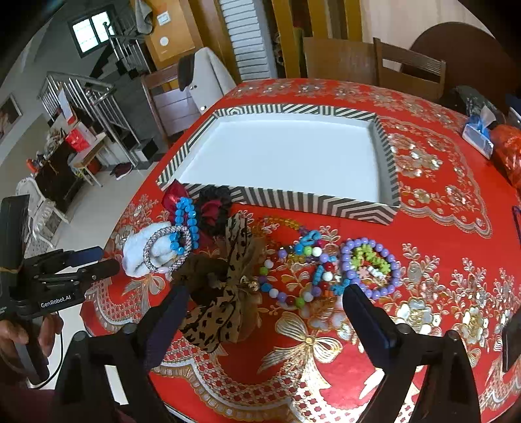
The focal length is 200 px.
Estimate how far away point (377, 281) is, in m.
0.177
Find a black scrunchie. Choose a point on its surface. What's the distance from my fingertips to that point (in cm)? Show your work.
Where the fingertips would meet: pixel (264, 286), depth ≈ 12.9 cm
Black scrunchie: pixel (210, 193), depth ≈ 23.4 cm
Ahead = object depth − fingertip depth = 23.4 − 12.9 = 10.5 cm
Right of the fingertips ≈ -6.3 cm
Down from the fingertips ≈ -8.2 cm
Straight-line distance = √(ahead² + right² + down²) = √(10.5² + (-6.3)² + (-8.2)²) = 14.7 cm
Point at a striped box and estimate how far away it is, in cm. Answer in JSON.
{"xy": [382, 213], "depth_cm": 19.1}
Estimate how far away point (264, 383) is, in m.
0.148
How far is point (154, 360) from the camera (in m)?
0.065
